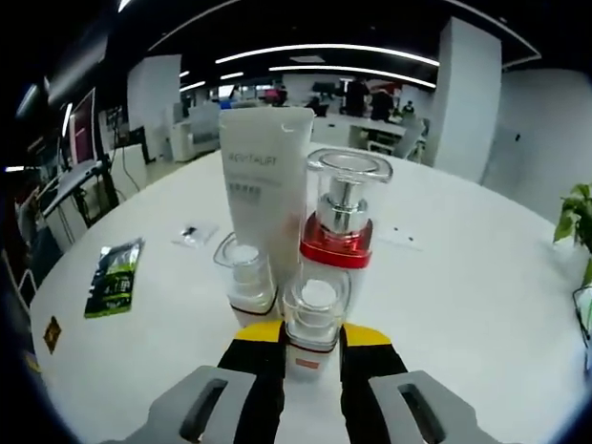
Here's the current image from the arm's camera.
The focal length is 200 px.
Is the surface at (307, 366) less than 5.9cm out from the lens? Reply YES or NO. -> NO.
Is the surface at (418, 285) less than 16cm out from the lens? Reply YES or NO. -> NO.
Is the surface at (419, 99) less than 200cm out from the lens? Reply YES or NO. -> NO.
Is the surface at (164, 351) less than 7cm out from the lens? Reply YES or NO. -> NO.
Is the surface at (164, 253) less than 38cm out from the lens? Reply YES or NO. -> YES.
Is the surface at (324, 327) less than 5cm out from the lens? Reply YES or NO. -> NO.
